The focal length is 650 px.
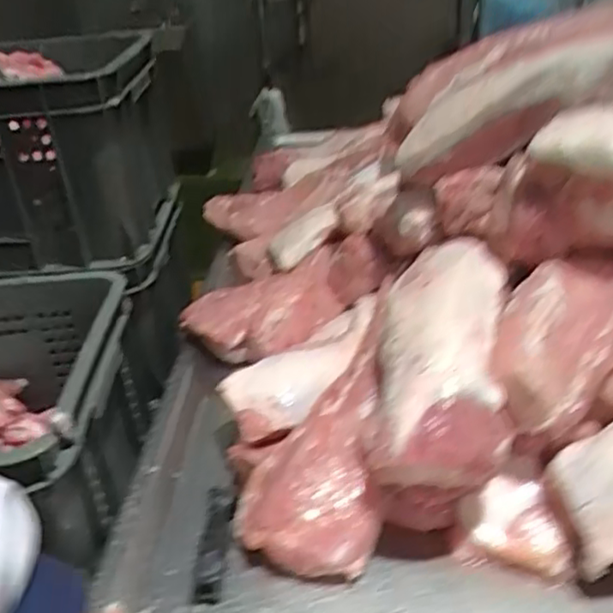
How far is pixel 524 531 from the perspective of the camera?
2.105 feet

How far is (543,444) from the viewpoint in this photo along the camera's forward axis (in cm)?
63.8

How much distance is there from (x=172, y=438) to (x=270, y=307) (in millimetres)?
245

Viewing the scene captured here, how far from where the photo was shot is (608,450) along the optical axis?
61.4 centimetres

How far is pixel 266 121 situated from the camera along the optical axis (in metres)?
2.44

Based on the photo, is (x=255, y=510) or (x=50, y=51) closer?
(x=255, y=510)

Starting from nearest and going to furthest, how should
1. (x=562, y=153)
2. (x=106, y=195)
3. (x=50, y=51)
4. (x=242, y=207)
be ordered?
(x=562, y=153) → (x=106, y=195) → (x=50, y=51) → (x=242, y=207)

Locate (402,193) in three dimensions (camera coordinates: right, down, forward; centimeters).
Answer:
(13.9, -16.4, 94.0)

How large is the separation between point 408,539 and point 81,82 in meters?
0.62

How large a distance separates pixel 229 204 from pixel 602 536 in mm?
884

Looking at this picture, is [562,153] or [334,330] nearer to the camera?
[562,153]

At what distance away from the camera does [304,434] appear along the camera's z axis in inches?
27.32

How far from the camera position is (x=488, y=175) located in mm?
773

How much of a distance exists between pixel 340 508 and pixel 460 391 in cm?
16.6

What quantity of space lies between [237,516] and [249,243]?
641mm

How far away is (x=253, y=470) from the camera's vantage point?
68.7cm

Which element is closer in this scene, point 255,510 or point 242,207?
point 255,510

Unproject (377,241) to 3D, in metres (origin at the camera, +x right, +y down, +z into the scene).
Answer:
(0.105, -0.096, 0.955)

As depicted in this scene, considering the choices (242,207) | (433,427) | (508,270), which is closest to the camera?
(433,427)

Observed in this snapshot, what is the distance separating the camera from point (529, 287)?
697 millimetres

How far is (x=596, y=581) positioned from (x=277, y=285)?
1.899 ft

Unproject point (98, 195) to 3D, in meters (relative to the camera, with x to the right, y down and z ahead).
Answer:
(-0.266, -0.141, 0.824)

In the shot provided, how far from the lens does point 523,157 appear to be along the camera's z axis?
0.72m
